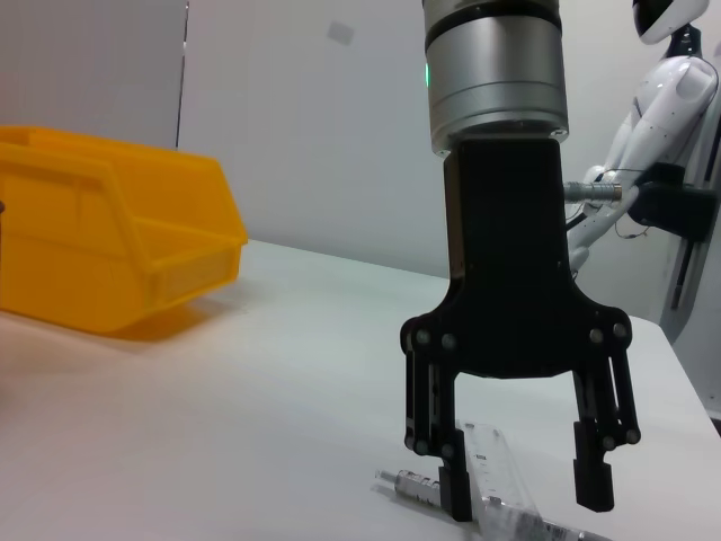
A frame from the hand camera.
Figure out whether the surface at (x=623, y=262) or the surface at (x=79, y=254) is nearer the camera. surface at (x=79, y=254)
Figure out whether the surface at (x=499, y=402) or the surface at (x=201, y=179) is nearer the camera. surface at (x=499, y=402)
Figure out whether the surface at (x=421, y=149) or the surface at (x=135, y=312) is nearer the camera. surface at (x=135, y=312)
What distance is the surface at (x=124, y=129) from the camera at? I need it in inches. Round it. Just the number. 32
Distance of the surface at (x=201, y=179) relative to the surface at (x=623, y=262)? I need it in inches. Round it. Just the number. 78
